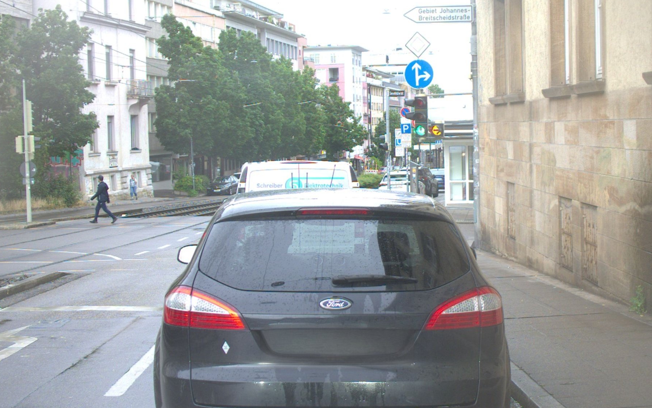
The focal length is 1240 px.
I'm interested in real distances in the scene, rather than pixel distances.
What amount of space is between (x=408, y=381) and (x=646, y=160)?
7.91 m

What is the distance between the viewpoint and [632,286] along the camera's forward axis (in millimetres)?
13358

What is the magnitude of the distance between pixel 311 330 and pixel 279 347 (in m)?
0.23

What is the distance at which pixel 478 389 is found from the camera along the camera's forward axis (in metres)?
5.64

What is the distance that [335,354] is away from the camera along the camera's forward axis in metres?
5.53

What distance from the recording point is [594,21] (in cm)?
1508

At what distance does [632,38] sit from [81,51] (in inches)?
2086

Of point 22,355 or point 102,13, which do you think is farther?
point 102,13

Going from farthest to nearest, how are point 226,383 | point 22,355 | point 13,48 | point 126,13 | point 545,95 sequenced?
point 126,13 → point 13,48 → point 545,95 → point 22,355 → point 226,383

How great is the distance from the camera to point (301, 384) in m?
5.53

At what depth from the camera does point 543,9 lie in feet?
60.1

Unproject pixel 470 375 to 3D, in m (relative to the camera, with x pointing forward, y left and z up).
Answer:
(5.65, -0.66, -0.77)

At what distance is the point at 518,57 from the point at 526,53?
360 mm

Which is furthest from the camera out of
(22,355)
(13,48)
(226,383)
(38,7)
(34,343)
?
(38,7)

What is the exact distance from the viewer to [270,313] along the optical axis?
555 centimetres

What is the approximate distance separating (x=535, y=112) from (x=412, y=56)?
19.4 ft

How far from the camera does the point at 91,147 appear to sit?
72.4m

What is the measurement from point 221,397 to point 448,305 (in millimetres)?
1112

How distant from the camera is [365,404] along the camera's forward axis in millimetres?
5509

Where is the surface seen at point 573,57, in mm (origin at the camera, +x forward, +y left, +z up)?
(16891, -3368, 1979)

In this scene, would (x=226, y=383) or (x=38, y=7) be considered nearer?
(x=226, y=383)

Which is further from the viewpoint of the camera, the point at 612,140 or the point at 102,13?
the point at 102,13

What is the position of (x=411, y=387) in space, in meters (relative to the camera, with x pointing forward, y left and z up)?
(5.53, -0.38, -0.81)
